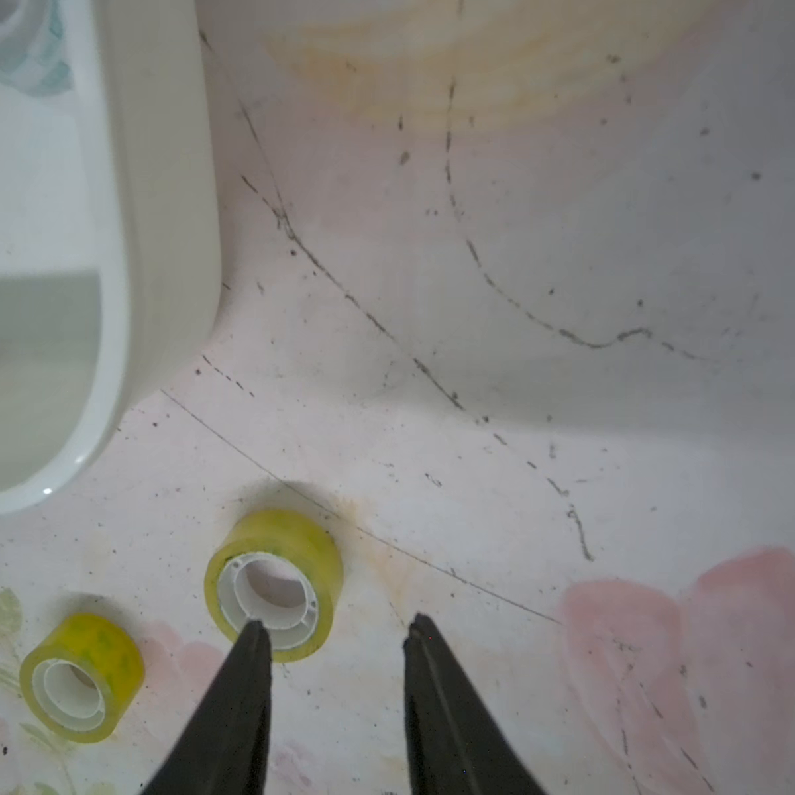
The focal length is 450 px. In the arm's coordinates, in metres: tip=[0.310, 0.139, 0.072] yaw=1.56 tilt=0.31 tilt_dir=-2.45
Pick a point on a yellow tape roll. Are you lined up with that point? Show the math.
Yellow tape roll: pixel (283, 556)
Going straight down, the gripper lands at: (370, 508)
Offset right in the picture ≈ -0.026 m
Offset up in the picture ≈ -0.010 m
Picture right, in the arm's axes = (cos(yaw), sin(yaw)) = (cos(1.56), sin(1.56)) = (0.011, 1.000)
Picture up, in the arm's axes = (-sin(yaw), cos(yaw)) = (-1.000, 0.011)
Move = offset right × picture right + offset up × picture up = -0.026 × (0.011, 1.000) + (-0.010) × (-1.000, 0.011) = (0.010, -0.026) m
New position = tip + move = (0.310, 0.139) + (0.010, -0.026) = (0.320, 0.113) m
Length of the move = √(0.010² + (-0.026)²) = 0.028 m
Lined up (within 0.02 m)? 0.028 ≥ 0.02, so no
